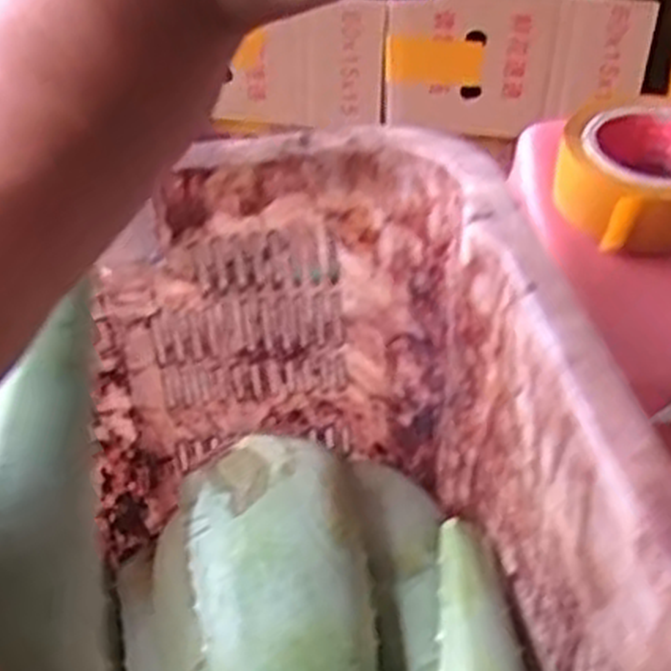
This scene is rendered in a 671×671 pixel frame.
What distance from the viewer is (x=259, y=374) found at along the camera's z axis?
655 mm

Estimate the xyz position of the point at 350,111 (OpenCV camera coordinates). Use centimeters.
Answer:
(1.4, -21.3, 94.5)

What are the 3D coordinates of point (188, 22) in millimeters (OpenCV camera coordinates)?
(-50, -107, 343)

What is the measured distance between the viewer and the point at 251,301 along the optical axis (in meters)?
0.621

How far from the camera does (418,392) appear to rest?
656 mm

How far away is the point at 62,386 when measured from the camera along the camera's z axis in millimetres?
393

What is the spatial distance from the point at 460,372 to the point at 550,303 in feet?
0.391

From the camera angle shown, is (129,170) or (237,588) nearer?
(129,170)

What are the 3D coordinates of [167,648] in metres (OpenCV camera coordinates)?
(-0.095, 0.177, 0.573)

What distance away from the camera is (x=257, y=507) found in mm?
552

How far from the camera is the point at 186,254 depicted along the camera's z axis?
0.587 meters

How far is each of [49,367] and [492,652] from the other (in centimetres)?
26.8

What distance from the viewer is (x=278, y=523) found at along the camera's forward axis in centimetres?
54.4

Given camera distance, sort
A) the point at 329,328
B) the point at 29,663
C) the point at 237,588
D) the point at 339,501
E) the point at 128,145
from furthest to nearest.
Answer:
the point at 329,328, the point at 339,501, the point at 237,588, the point at 128,145, the point at 29,663

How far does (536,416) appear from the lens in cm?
45.8

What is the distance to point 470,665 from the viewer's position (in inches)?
19.85

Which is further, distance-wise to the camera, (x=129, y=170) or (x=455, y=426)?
(x=455, y=426)

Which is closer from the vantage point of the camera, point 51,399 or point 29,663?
point 29,663

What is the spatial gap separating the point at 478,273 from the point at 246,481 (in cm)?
18.2

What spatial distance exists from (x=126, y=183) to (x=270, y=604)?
0.822 ft

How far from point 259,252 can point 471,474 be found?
18.3 cm

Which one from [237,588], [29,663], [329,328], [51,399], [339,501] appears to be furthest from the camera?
[329,328]

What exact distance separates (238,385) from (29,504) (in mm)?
312
